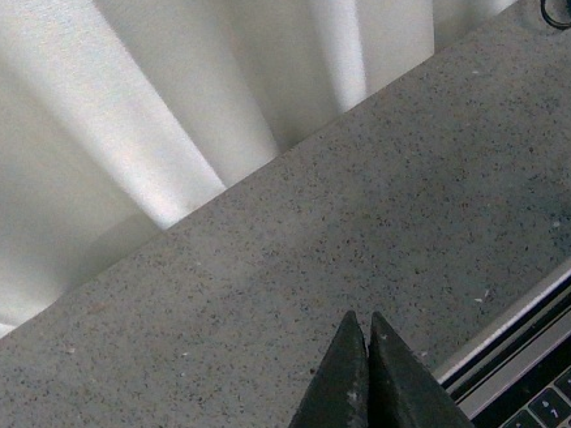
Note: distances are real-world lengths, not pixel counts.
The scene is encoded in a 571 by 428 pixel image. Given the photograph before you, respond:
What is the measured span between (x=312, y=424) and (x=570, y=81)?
40.9 cm

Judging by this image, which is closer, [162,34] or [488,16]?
[162,34]

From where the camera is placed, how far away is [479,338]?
30.8 cm

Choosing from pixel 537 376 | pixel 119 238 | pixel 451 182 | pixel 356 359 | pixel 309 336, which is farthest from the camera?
pixel 119 238

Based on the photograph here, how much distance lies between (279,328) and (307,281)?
0.123 ft

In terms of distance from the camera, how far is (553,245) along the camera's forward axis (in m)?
0.326

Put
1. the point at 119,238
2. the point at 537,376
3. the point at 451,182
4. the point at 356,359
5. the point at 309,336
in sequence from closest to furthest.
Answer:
the point at 356,359
the point at 537,376
the point at 309,336
the point at 451,182
the point at 119,238

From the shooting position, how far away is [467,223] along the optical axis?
0.351m

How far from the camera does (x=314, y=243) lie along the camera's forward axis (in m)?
0.375

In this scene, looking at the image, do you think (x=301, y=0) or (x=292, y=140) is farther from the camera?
(x=292, y=140)

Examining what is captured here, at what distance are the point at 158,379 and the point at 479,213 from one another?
0.805ft

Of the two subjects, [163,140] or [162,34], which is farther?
[163,140]

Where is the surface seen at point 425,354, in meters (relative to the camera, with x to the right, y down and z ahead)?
(0.085, 0.085, 0.312)

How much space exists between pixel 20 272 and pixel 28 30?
189mm

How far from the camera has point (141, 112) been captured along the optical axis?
1.031 ft

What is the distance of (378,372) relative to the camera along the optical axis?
81 millimetres

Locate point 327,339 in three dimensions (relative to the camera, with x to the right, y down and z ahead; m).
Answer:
(0.028, 0.081, 0.334)

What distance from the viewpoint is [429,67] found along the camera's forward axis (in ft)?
1.432

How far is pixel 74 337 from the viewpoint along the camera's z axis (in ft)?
1.266

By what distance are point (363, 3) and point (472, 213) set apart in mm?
160

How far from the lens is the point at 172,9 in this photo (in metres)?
0.280

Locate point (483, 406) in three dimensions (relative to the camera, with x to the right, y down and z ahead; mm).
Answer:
(110, 107, 283)

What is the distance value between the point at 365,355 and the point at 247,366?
26.9cm
